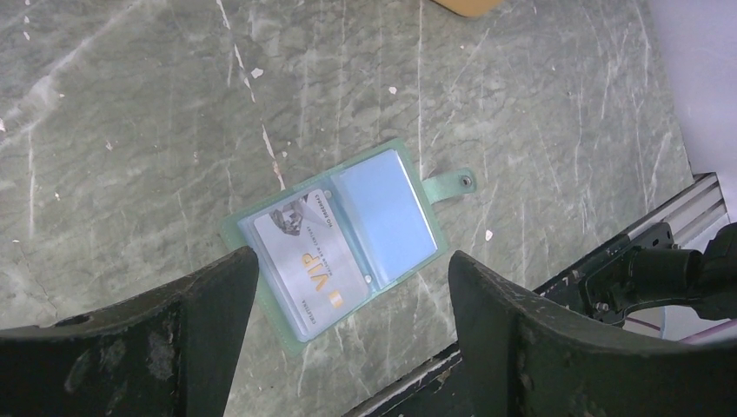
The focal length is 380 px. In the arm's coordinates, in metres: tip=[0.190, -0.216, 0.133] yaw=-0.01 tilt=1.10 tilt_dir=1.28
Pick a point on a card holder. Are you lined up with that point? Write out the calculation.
Card holder: at (344, 234)
Going straight down, the gripper lands at: (276, 257)
Gap right in the image ≈ 0.050 m
Gap up in the image ≈ 0.017 m
Image right, in the arm's axes = (cos(yaw), sin(yaw)) = (cos(-0.01), sin(-0.01)) = (1.000, -0.010)
Image up, in the arm's axes = (-sin(yaw), cos(yaw)) = (0.010, 1.000)
Move = gap right × image right + gap up × image up = 0.050 × (1.000, -0.010) + 0.017 × (0.010, 1.000) = (0.050, 0.017) m
Target = tip + move = (0.190, -0.216) + (0.050, 0.017) = (0.240, -0.199) m
Distance to move = √(0.050² + 0.017²) = 0.053 m
Lined up (within 0.02 m)? 0.053 ≥ 0.02, so no
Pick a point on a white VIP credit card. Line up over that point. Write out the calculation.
White VIP credit card: at (323, 286)
Going straight down, the gripper lands at: (276, 257)
Gap right in the image ≈ 0.034 m
Gap up in the image ≈ -0.020 m
Image right, in the arm's axes = (cos(yaw), sin(yaw)) = (cos(-0.01), sin(-0.01)) = (1.000, -0.010)
Image up, in the arm's axes = (-sin(yaw), cos(yaw)) = (0.010, 1.000)
Move = gap right × image right + gap up × image up = 0.034 × (1.000, -0.010) + (-0.020) × (0.010, 1.000) = (0.034, -0.020) m
Target = tip + move = (0.190, -0.216) + (0.034, -0.020) = (0.224, -0.236) m
Distance to move = √(0.034² + (-0.020)²) = 0.039 m
Lined up before the move (within 0.02 m)? 0.039 ≥ 0.02, so no
